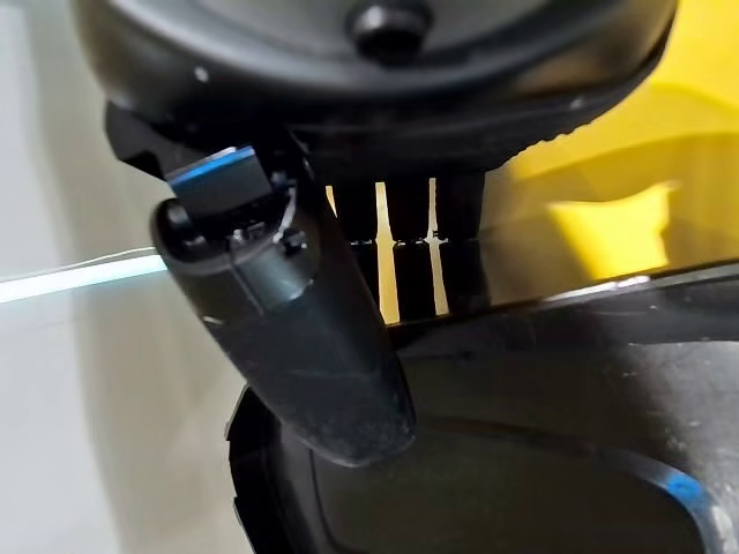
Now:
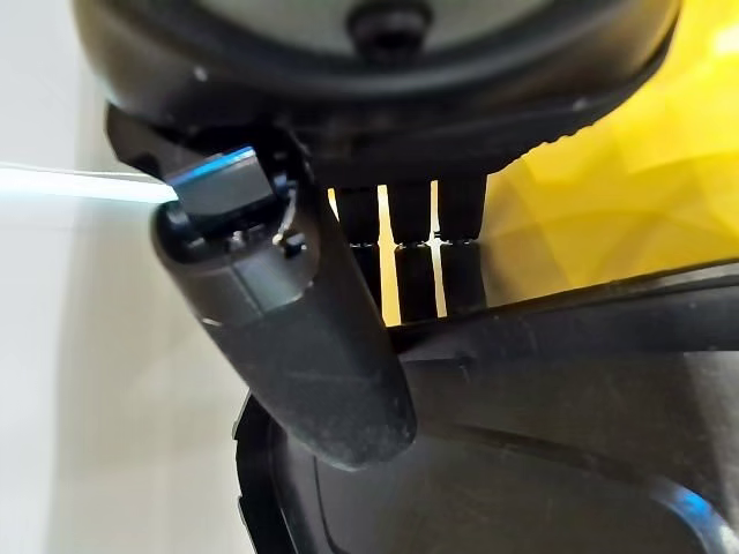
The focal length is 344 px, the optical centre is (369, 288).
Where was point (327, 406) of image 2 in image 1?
on the gripper
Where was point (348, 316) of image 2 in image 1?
on the gripper
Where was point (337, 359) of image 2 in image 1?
on the gripper
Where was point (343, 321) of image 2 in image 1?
on the gripper
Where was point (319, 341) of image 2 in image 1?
on the gripper
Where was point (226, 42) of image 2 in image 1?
on the gripper
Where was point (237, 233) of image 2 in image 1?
on the gripper
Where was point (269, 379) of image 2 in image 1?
on the gripper
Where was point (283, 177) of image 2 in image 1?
on the gripper
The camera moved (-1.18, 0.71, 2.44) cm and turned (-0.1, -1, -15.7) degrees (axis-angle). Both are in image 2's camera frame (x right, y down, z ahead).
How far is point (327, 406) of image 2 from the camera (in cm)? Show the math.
Same point in image 1: it moves with the camera, so can't triangulate
Depth by eye: about 6.8 cm
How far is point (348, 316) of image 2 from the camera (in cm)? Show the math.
Same point in image 1: it moves with the camera, so can't triangulate
Depth by eye: about 6.2 cm
